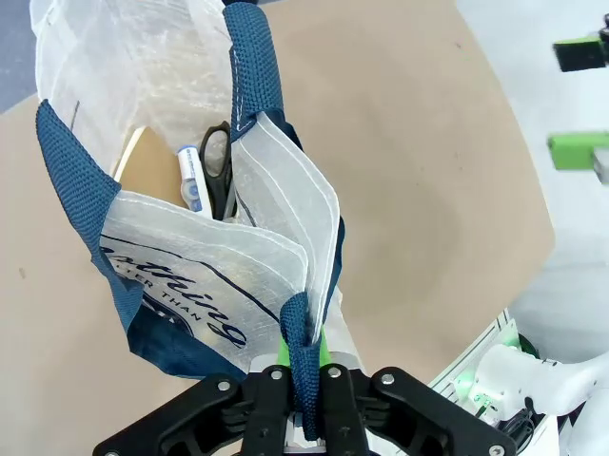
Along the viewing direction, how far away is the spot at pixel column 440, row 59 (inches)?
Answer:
19.3 inches.
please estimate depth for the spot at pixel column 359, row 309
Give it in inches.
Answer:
I'd say 16.6 inches.
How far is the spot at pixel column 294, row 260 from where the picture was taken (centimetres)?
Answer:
Close to 11.6 centimetres.
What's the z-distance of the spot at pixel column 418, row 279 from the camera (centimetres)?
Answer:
I'd say 45.4 centimetres.
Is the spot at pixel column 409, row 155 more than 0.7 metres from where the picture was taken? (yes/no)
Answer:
no
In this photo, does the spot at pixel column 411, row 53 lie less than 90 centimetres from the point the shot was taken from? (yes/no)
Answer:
yes
